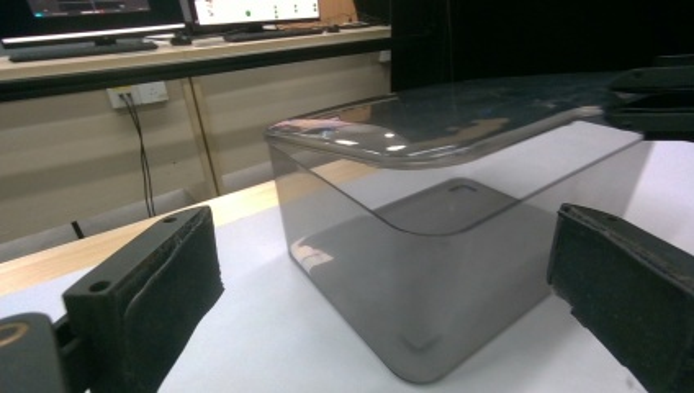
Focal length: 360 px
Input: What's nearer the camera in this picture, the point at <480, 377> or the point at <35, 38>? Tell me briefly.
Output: The point at <480, 377> is nearer.
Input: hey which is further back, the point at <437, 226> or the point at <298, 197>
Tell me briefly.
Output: That's the point at <437, 226>.
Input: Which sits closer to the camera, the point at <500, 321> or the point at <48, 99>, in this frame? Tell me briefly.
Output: That would be the point at <500, 321>.
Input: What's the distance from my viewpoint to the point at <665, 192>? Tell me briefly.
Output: Estimated at 13.8 inches.
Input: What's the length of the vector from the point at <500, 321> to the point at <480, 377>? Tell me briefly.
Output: 1.3 inches or so.
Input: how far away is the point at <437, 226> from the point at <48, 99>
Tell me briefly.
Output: 49.4 inches
